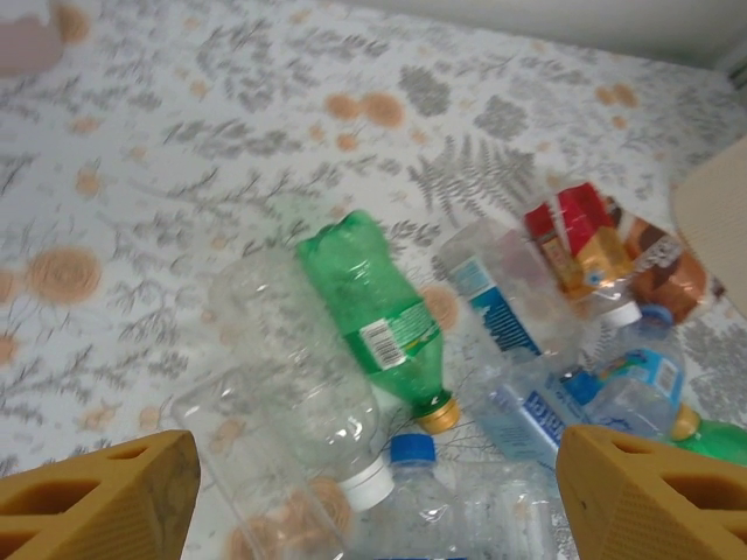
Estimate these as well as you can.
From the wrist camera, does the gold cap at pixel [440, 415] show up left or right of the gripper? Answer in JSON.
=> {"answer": "right"}
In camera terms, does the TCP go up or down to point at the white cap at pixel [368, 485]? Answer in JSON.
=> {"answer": "down"}
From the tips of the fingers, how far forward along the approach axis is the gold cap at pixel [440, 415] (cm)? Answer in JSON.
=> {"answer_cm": 17.3}
